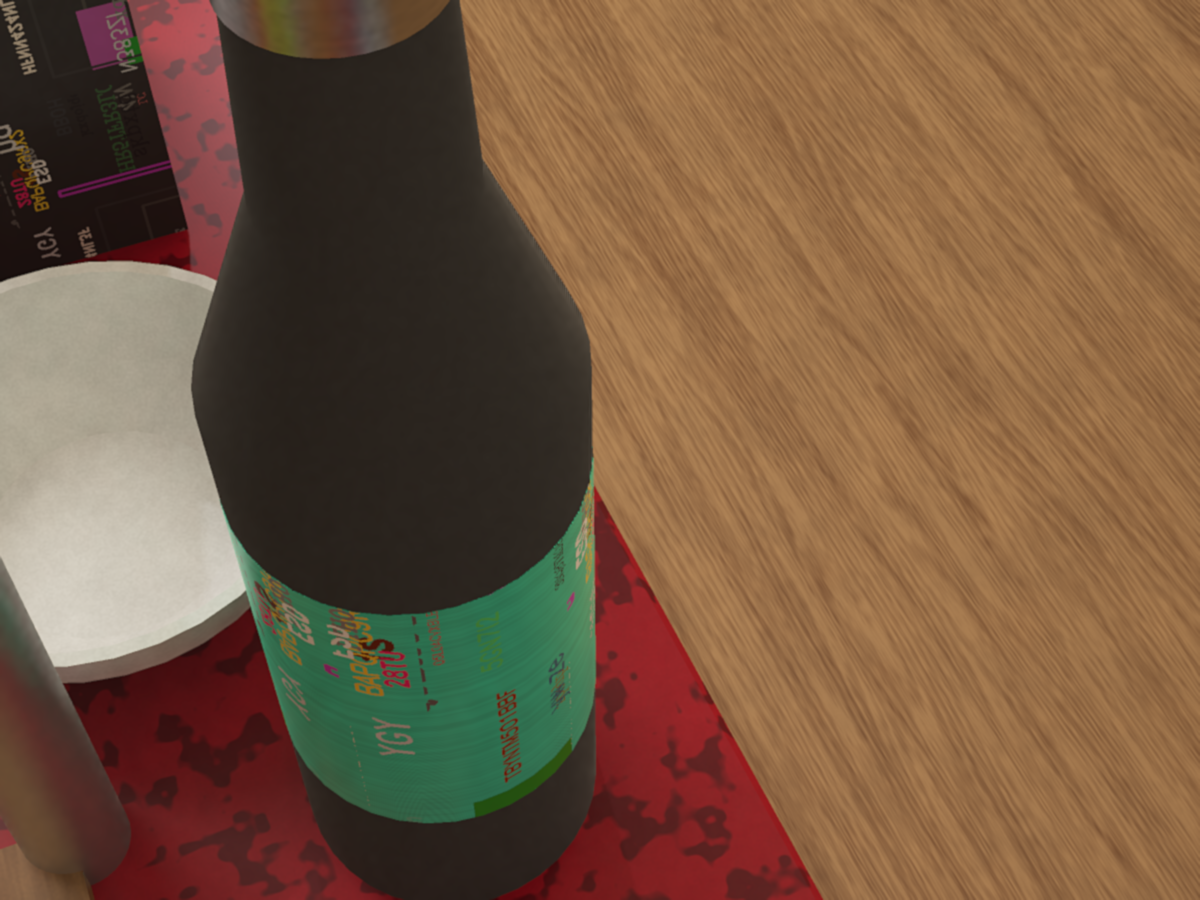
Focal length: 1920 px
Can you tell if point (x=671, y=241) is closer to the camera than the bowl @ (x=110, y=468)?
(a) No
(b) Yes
(a) No
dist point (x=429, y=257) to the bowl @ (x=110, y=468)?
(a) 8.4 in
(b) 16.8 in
(a) 8.4 in
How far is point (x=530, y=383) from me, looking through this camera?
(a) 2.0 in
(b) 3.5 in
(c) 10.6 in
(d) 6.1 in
(c) 10.6 in
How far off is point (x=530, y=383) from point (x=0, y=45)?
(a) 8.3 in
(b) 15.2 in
(a) 8.3 in
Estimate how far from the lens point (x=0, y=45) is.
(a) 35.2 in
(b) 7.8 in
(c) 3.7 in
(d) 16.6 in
(d) 16.6 in
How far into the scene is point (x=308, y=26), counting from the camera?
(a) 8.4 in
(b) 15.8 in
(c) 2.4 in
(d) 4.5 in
(a) 8.4 in
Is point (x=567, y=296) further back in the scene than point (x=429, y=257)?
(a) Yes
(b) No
(a) Yes
